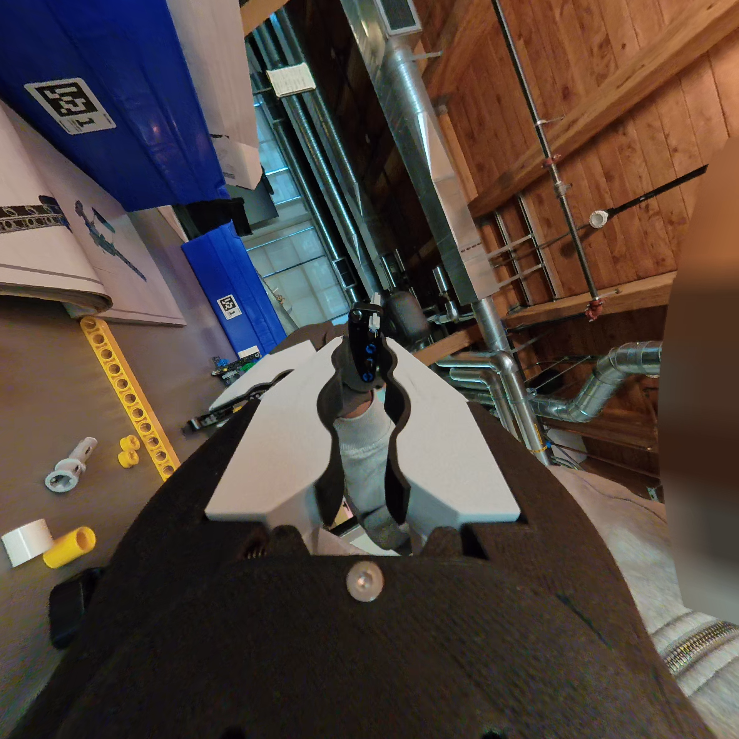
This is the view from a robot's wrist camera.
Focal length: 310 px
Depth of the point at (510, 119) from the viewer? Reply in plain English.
I'd say 2739 millimetres.
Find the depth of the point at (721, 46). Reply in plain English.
Its depth is about 1597 millimetres.
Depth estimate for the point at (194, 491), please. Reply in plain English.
About 68 millimetres from the camera.
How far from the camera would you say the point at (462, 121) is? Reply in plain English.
Estimated at 3210 millimetres.
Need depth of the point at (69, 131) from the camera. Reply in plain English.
211 millimetres from the camera.
